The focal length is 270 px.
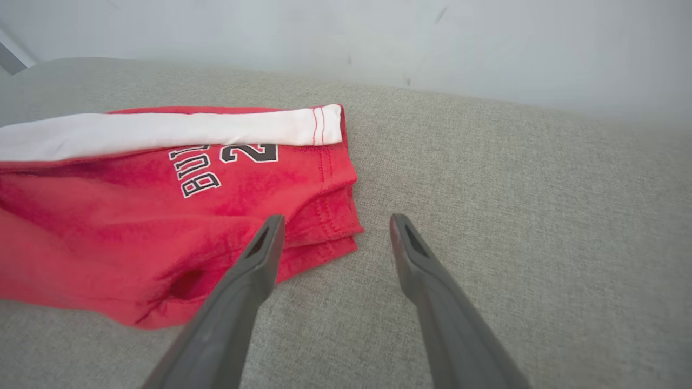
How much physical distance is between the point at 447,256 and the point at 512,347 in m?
0.045

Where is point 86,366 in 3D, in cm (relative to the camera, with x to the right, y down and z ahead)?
(-12.7, 8.4, 12.1)

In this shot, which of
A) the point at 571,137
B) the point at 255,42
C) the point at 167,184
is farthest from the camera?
the point at 255,42

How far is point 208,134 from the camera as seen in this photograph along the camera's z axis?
0.152 metres

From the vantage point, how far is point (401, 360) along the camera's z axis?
11.1 centimetres

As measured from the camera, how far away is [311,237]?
134mm

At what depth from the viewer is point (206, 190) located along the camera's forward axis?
0.141m

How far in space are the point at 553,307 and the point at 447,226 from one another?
0.058 meters

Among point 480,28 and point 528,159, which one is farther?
point 480,28

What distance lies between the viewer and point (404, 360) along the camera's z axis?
0.365ft

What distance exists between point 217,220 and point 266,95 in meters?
0.146

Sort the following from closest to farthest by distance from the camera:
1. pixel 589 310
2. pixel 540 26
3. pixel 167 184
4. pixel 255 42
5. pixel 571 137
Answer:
pixel 589 310, pixel 167 184, pixel 571 137, pixel 540 26, pixel 255 42

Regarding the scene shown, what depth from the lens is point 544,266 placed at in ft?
0.421

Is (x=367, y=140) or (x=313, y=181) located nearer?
(x=313, y=181)

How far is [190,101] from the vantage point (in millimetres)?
230

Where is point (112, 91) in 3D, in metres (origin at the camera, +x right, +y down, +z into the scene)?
(-0.235, -0.104, 0.257)

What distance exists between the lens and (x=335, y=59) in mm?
380

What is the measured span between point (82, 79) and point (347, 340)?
399mm

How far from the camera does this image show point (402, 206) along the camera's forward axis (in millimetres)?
153

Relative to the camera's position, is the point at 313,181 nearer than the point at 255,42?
Yes

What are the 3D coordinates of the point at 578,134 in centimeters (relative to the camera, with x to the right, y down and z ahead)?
(16.5, -4.3, 18.2)

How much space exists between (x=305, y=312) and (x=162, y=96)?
23.9 cm

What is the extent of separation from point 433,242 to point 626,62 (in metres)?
0.316
